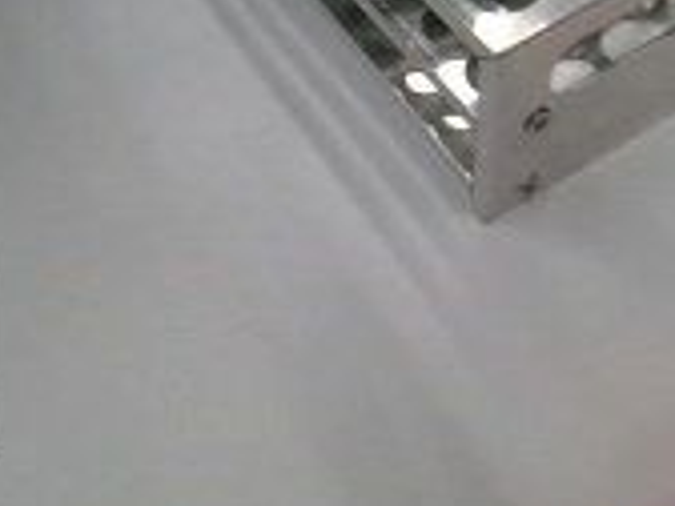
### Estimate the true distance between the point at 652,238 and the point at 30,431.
approx. 7.4 inches

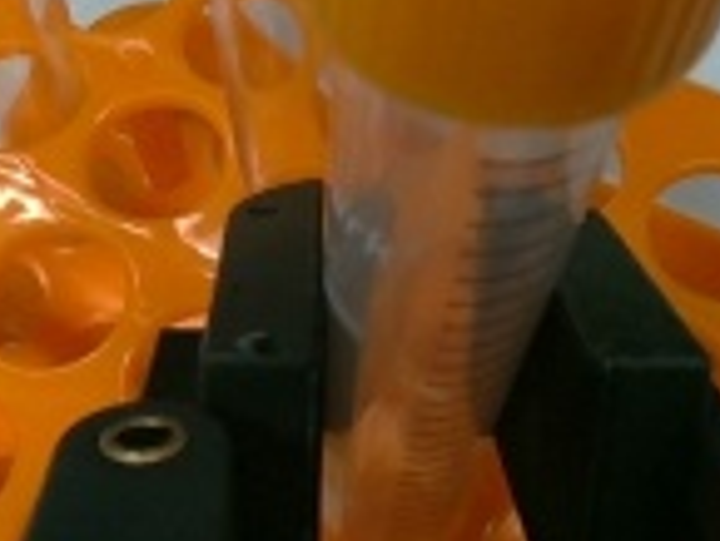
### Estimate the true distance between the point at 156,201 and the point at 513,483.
approx. 2.7 inches

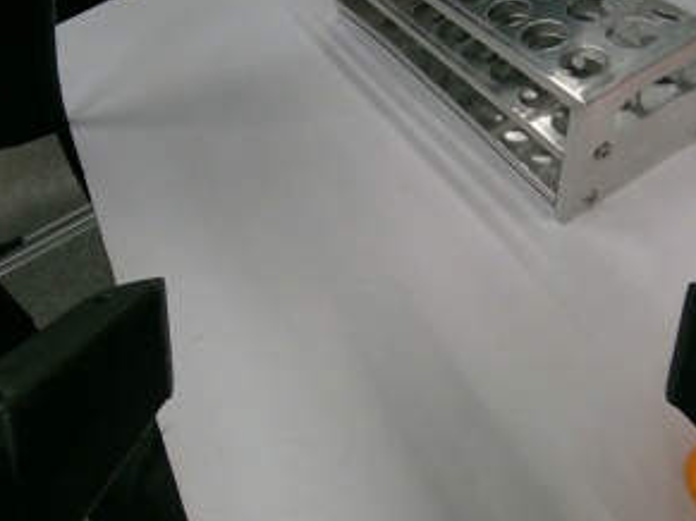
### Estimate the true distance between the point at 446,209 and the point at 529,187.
approx. 1.7 inches

